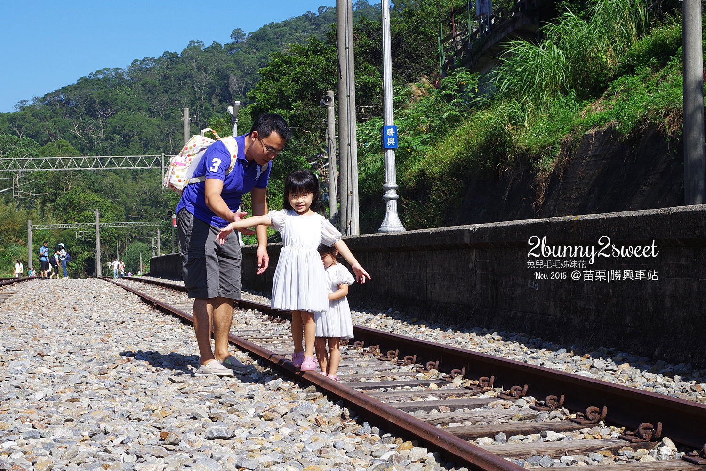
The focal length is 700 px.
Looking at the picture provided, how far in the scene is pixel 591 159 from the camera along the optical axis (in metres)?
11.4

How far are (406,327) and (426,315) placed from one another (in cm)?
70

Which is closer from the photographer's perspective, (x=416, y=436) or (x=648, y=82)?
(x=416, y=436)

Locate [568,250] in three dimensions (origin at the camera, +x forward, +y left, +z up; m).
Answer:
(6.24, -1.93, -0.14)

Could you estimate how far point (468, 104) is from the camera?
2348 cm

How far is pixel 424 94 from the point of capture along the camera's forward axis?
3106 centimetres

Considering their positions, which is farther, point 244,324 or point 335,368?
point 244,324

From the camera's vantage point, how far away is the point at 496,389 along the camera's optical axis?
14.5 ft

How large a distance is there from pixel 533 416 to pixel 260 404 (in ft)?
5.09

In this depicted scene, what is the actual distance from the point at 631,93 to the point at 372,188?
1355 centimetres

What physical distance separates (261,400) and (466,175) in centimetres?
1297

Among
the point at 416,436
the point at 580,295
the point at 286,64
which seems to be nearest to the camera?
the point at 416,436

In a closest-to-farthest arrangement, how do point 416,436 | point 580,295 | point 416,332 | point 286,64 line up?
point 416,436 < point 580,295 < point 416,332 < point 286,64

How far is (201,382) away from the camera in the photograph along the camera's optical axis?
15.9 ft

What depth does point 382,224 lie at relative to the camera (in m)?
12.3

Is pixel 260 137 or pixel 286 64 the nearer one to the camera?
pixel 260 137

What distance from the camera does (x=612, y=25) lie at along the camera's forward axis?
1417 centimetres

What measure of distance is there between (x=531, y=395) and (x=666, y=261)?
5.88 ft

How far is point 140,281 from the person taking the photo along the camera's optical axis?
85.8 ft

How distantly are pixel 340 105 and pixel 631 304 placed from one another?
11147 mm

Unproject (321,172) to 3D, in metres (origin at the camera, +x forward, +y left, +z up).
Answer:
(39.19, 1.76, 3.56)

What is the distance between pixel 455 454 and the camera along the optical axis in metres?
2.79

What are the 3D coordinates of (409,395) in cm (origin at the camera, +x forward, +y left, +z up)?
(425, -34, -98)
